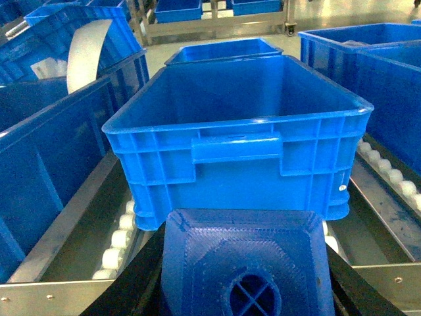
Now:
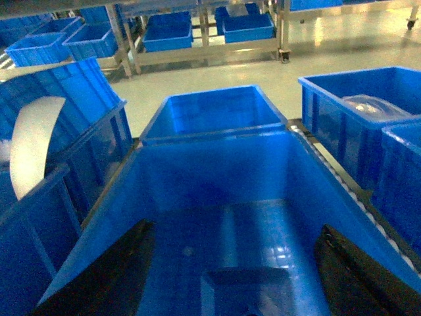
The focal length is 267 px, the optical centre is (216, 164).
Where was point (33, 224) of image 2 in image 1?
[90, 108]
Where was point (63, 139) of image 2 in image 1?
[104, 62]
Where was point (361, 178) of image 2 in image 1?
hidden
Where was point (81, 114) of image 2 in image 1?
[115, 48]
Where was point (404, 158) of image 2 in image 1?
[370, 67]
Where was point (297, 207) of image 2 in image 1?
[288, 112]
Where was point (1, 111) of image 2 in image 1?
[58, 34]
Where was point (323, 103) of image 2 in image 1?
[316, 46]
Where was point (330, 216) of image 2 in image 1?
[307, 93]
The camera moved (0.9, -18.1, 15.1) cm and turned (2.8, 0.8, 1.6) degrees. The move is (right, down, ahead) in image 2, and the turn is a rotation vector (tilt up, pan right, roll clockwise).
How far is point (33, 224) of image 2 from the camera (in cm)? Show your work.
Match in image 1: (90, 108)
Lens distortion: small
Corrected for the turn = (90, 108) rotated by (-2.8, -0.8, -1.6) degrees = (85, 125)
Shift in y = 125 - 224 = -99 px
Pixels from centre = 125 - 164 = -39 px
Depth = (focal length * move down - pixels from centre * move ahead) / shift = (267 * (-18.1) - (-39) * 15.1) / (-99) = (-4832.7 - (-588.9)) / (-99) = -4243.8 / (-99) = 42.9 cm
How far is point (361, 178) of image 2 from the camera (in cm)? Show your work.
Match in image 1: hidden, so can't triangulate
Depth: about 58.2 cm
